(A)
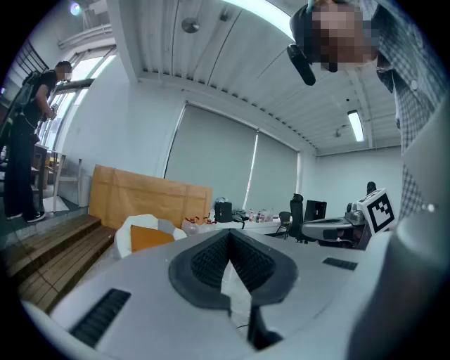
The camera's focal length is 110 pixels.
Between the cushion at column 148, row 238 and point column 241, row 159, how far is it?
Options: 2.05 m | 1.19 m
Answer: 2.05 m
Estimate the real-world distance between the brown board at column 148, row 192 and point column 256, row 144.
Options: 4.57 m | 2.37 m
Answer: 2.37 m
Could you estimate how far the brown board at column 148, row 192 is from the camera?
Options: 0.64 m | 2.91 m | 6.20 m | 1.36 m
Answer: 1.36 m
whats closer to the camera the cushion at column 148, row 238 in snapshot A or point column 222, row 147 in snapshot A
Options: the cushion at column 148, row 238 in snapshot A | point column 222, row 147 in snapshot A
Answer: the cushion at column 148, row 238 in snapshot A
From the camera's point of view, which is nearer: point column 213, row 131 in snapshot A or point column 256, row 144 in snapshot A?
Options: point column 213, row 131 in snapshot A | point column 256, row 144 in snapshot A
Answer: point column 213, row 131 in snapshot A
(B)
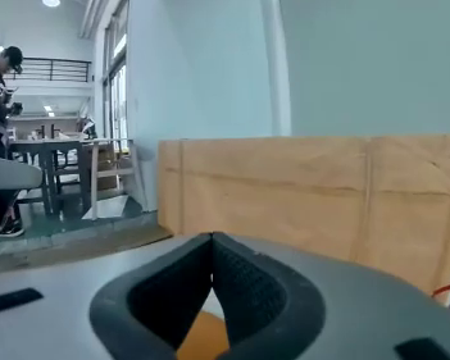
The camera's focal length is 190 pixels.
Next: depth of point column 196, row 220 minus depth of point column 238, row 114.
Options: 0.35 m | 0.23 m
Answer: 0.35 m
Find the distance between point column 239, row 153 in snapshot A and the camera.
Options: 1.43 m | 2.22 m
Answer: 2.22 m
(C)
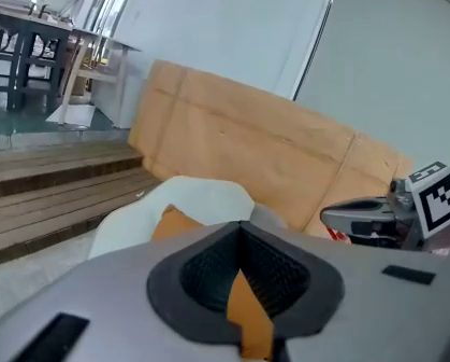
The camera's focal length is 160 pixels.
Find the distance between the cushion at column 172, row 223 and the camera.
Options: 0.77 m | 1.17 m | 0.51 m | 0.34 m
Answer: 0.51 m
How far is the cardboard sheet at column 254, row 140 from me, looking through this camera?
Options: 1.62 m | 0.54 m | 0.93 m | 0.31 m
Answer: 0.93 m
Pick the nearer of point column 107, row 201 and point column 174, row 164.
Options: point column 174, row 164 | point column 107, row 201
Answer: point column 107, row 201
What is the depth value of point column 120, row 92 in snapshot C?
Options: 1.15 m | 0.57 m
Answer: 1.15 m
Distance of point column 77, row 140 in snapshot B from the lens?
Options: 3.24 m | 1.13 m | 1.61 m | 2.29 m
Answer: 1.61 m
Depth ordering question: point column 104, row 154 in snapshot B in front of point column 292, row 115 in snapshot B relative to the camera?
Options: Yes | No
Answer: No
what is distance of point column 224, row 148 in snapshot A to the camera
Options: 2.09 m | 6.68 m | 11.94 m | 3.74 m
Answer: 2.09 m
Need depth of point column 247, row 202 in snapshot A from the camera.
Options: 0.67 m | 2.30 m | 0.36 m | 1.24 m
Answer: 2.30 m
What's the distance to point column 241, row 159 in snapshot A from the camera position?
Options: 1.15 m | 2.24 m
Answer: 2.24 m
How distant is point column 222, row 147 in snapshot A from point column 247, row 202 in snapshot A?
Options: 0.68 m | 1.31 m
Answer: 1.31 m
